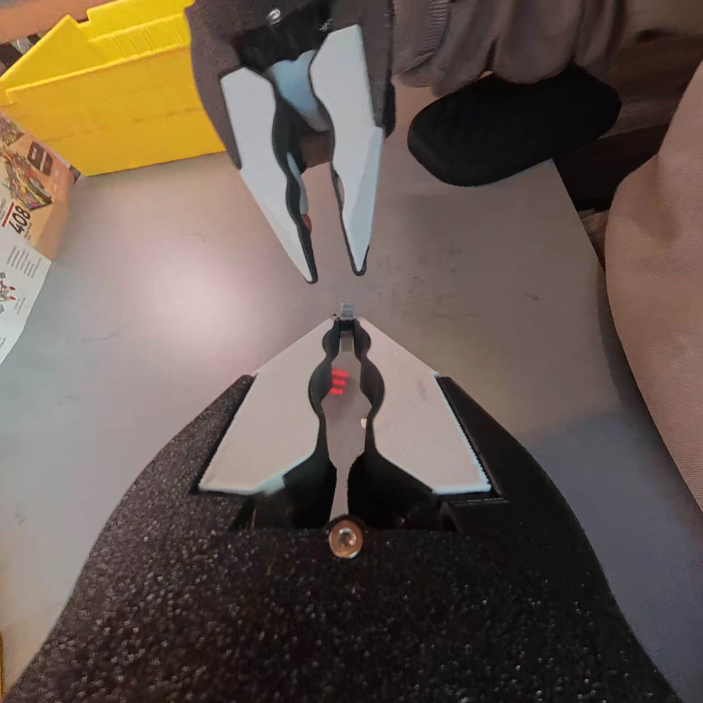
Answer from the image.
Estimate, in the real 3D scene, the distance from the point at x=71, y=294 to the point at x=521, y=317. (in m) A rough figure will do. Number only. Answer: 0.43
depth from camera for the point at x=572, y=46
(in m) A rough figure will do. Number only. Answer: 0.26
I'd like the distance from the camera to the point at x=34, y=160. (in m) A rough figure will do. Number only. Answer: 0.37
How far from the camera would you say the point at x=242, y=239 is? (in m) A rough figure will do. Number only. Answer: 0.30
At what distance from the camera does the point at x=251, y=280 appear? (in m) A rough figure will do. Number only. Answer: 0.27
